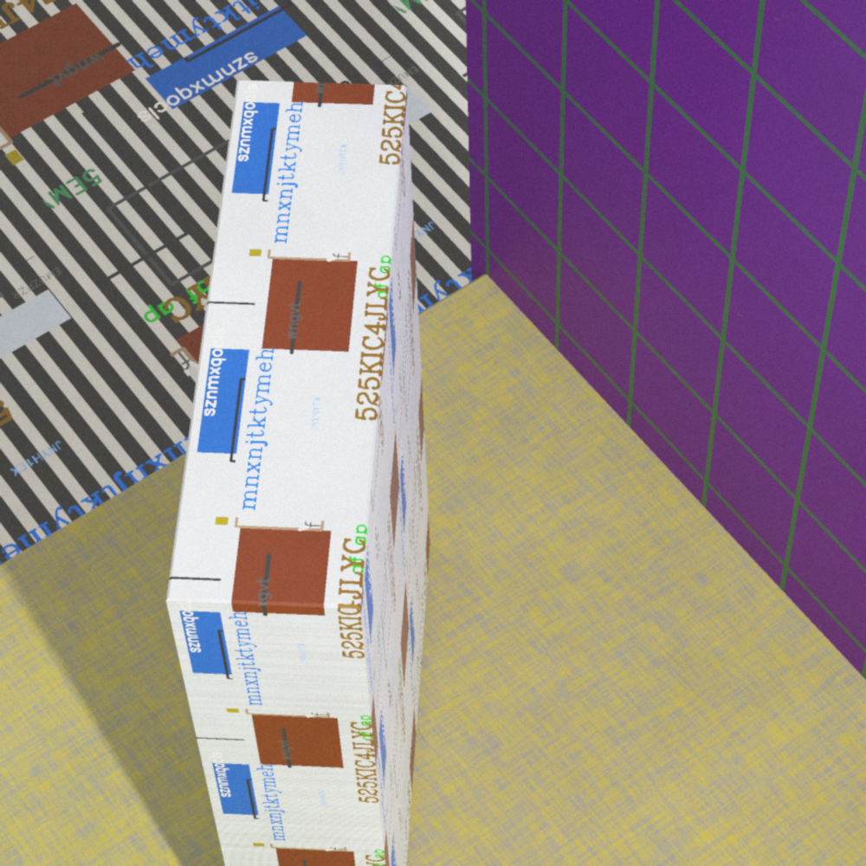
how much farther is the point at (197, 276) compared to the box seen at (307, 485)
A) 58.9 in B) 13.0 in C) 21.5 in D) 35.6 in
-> A
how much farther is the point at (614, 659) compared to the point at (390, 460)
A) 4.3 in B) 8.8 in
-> B
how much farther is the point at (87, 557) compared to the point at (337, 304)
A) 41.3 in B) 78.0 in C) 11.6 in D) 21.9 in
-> C
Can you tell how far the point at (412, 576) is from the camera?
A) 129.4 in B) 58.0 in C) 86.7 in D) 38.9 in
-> D
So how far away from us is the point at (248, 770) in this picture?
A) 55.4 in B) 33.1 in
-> B
